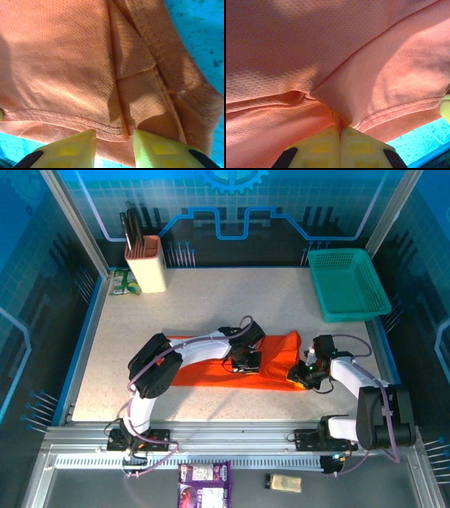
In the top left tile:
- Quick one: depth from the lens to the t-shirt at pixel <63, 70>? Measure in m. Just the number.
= 0.088
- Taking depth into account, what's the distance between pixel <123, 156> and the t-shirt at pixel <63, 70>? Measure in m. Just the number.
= 0.076
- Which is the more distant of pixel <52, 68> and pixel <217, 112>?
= pixel <52, 68>
